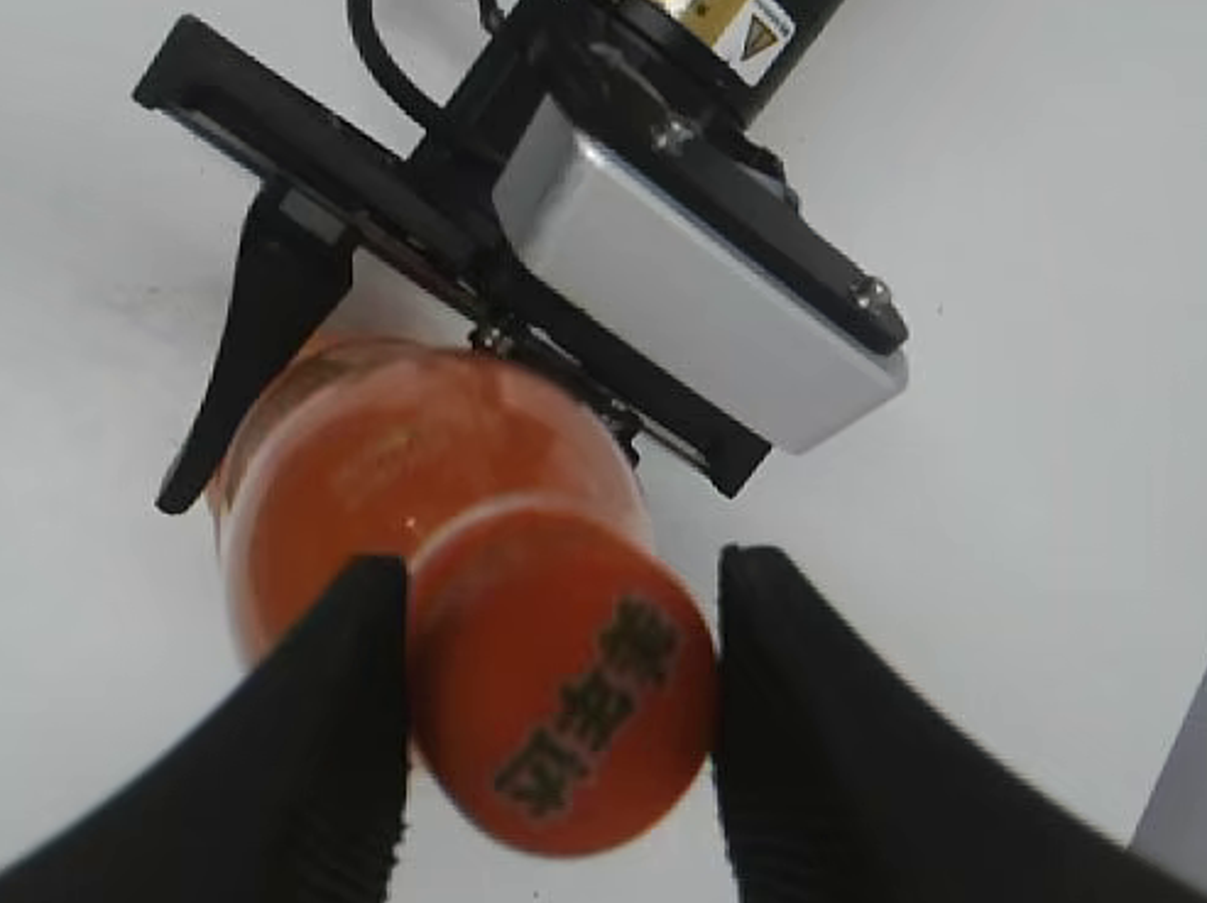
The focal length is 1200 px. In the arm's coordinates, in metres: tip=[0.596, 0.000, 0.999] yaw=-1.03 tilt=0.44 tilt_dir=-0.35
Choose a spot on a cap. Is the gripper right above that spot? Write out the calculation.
Cap: at (571, 710)
Where the gripper would land: (566, 649)
Error right in the image ≈ -0.003 m
Error up in the image ≈ -0.002 m
Image right, in the arm's axes = (cos(yaw), sin(yaw)) = (cos(-1.03), sin(-1.03)) = (0.515, -0.857)
Image up, in the arm's axes = (-sin(yaw), cos(yaw)) = (0.857, 0.515)
Move = error right × image right + error up × image up = -0.003 × (0.515, -0.857) + (-0.002) × (0.857, 0.515) = (-0.003, 0.002) m
New position = tip + move = (0.596, 0.000) + (-0.003, 0.002) = (0.593, 0.002) m
Distance to move = √((-0.003)² + 0.002²) = 0.004 m
Lined up (within 0.02 m)? 0.004 < 0.02, so yes
